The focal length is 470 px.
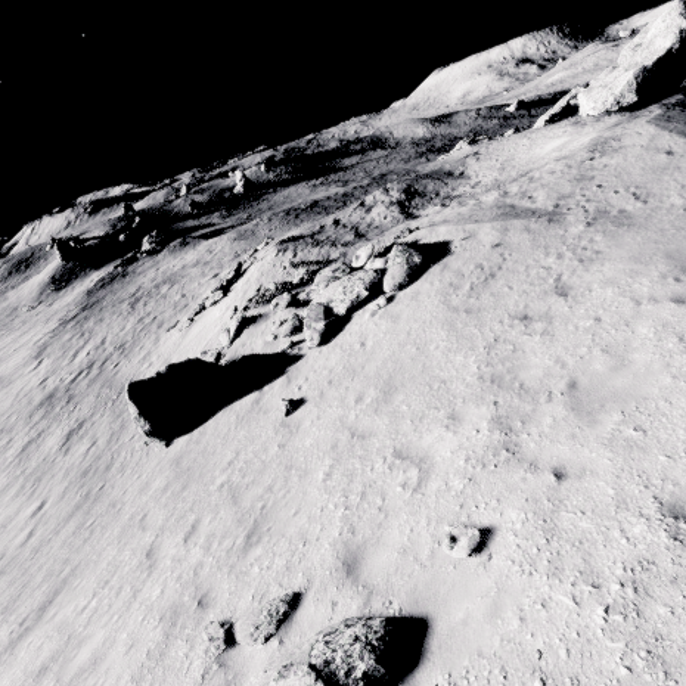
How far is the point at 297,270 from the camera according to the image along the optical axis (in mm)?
19020

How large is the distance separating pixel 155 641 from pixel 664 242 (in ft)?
39.8

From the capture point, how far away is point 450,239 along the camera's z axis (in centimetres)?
1533

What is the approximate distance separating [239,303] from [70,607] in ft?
45.0

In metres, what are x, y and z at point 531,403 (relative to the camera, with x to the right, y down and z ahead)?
(2.99, 0.97, 7.91)

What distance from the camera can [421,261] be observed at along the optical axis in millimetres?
14465

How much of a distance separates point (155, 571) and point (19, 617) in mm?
4739

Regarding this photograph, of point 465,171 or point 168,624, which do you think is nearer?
point 168,624

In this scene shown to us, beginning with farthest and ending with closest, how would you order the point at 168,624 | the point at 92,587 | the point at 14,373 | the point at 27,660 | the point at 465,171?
the point at 14,373 > the point at 465,171 > the point at 92,587 > the point at 27,660 > the point at 168,624

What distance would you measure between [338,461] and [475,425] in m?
2.83

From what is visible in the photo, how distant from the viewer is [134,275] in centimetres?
5065

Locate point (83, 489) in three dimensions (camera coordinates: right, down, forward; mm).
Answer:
(-9027, 5051, 15634)

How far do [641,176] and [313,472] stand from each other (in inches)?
449

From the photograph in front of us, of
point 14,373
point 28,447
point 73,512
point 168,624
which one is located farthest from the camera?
point 14,373

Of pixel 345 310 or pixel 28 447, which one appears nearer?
pixel 345 310

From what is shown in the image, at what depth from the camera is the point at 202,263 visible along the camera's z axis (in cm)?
4278

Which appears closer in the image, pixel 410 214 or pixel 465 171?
pixel 410 214

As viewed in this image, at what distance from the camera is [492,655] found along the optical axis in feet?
15.9

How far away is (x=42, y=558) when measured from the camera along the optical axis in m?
12.9

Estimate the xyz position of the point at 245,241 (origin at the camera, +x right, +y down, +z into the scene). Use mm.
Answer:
(-9209, -9520, 43252)

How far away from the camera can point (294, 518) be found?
8.64 m

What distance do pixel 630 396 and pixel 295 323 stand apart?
35.6 feet

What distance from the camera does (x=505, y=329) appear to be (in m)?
10.4
